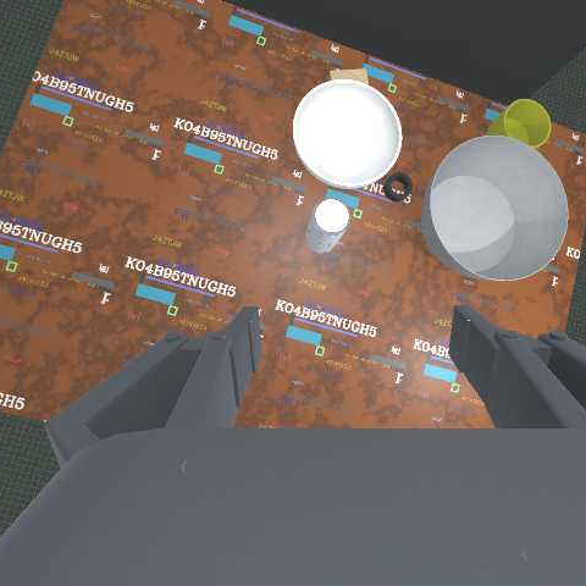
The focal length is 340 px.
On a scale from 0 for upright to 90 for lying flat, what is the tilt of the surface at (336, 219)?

90°

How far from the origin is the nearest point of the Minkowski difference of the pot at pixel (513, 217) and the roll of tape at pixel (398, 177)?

2.5 cm

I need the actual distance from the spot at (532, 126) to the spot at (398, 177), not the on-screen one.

28.6 cm

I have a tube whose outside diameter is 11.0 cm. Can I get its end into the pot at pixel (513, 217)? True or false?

True

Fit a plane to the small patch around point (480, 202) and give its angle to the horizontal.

0°

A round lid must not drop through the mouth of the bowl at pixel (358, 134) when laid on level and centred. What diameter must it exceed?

17.3 cm

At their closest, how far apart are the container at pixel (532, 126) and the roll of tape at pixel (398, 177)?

18.3 cm

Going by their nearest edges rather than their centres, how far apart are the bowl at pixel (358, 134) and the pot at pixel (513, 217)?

6.5 cm

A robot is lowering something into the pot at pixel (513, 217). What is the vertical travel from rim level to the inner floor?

9.2 cm

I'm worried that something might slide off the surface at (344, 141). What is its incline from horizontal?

0°

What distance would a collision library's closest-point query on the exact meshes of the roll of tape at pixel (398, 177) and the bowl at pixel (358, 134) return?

1.5 cm

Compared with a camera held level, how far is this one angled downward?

85°

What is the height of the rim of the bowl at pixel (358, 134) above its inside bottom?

4.8 cm

